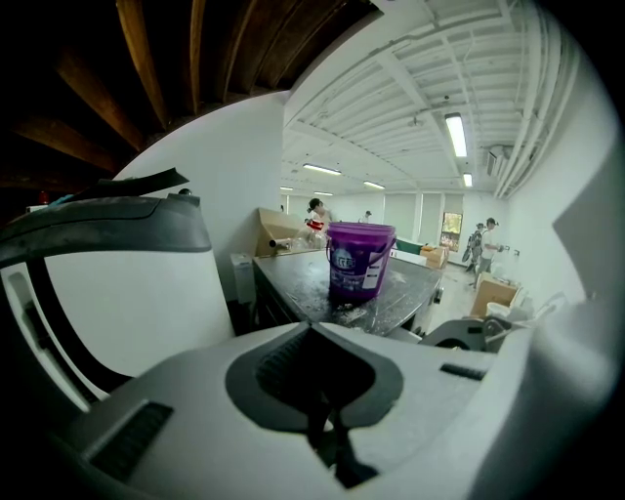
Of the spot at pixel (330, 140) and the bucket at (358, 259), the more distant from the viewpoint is the spot at pixel (330, 140).
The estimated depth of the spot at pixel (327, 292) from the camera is 34.2 centimeters.
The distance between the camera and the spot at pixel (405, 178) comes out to 396.3 centimeters.
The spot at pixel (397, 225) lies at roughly 505.6 centimeters from the camera.
